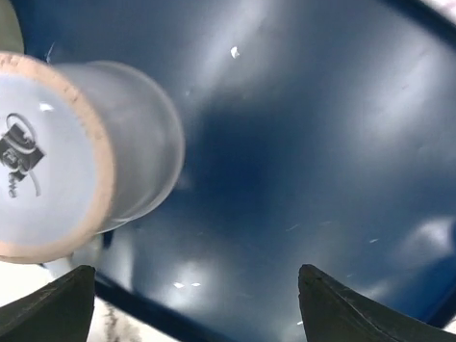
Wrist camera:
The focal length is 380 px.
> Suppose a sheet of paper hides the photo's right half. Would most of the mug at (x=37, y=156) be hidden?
no
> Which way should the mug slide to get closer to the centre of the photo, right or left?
right
